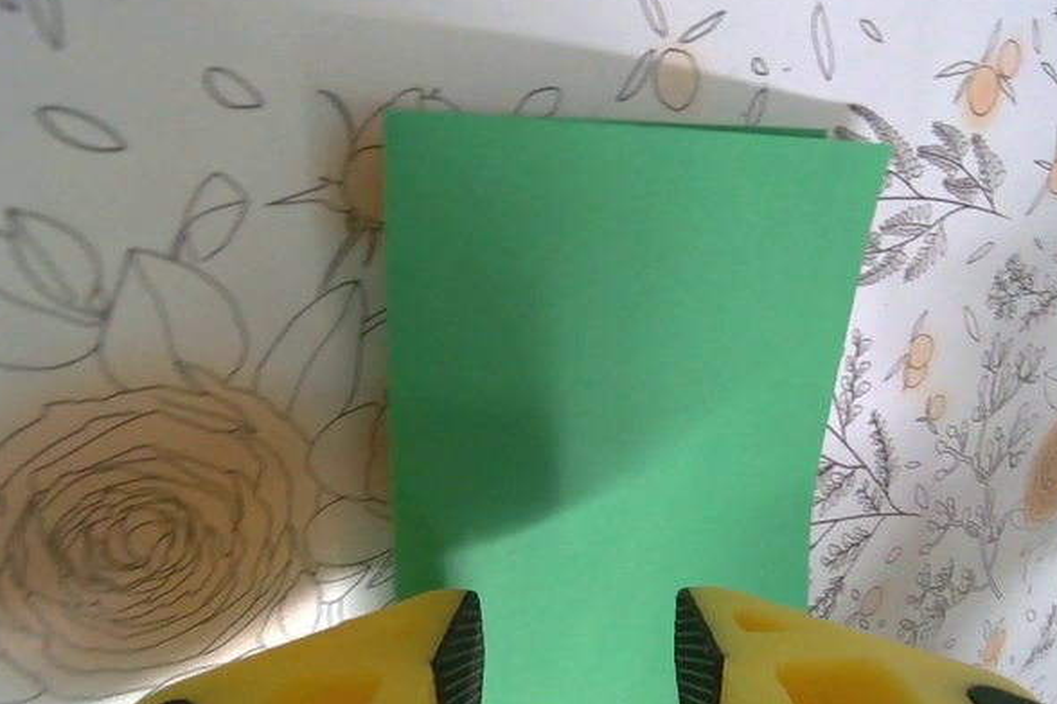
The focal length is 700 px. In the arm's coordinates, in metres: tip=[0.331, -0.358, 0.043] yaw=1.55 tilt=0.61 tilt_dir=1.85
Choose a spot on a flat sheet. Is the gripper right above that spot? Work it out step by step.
Flat sheet: at (613, 379)
Going straight down, the gripper lands at: (521, 566)
Gap right in the picture ≈ 0.016 m
Gap up in the picture ≈ 0.026 m
Picture right, in the arm's axes = (cos(yaw), sin(yaw)) = (cos(1.55), sin(1.55)) = (0.021, 1.000)
Picture up, in the arm's axes = (-sin(yaw), cos(yaw)) = (-1.000, 0.021)
Move = gap right * picture right + gap up * picture up = 0.016 * (0.021, 1.000) + 0.026 * (-1.000, 0.021) = (-0.026, 0.017) m
New position = tip + move = (0.331, -0.358) + (-0.026, 0.017) = (0.305, -0.341) m
Distance to move = sqrt((-0.026)^2 + 0.017^2) = 0.031 m
Lined up (within 0.02 m)? 0.031 >= 0.02, so no
